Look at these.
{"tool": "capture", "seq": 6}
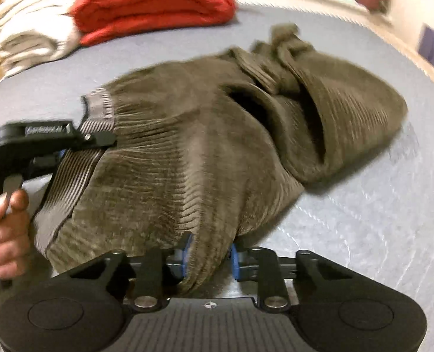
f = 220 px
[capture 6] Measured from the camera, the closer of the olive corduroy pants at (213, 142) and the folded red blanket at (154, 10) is the olive corduroy pants.
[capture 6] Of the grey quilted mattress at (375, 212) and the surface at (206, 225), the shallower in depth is the surface at (206, 225).
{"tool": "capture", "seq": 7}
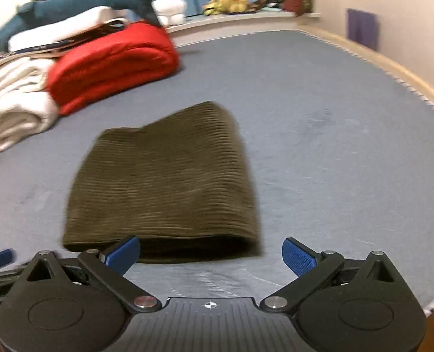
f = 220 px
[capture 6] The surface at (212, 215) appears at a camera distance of 140 mm.
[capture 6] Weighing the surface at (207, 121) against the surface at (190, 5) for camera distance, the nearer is the surface at (207, 121).
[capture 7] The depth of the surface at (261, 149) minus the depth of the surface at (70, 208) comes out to 125 mm.
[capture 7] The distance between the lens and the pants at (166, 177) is 299 mm.
